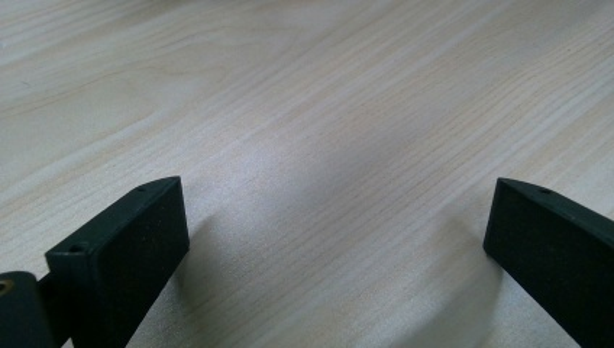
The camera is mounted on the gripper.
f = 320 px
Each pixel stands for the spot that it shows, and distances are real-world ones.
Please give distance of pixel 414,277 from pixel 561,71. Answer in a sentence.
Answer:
In the real scene, pixel 414,277 and pixel 561,71 are separated by 106 mm, point to point.
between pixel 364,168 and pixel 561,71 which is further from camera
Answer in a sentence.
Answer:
Of pixel 364,168 and pixel 561,71, the more distant from the viewpoint is pixel 561,71.
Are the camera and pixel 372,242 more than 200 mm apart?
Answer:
Nope
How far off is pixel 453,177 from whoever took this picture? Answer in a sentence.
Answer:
From the viewpoint of this photo, pixel 453,177 is 101 mm away.
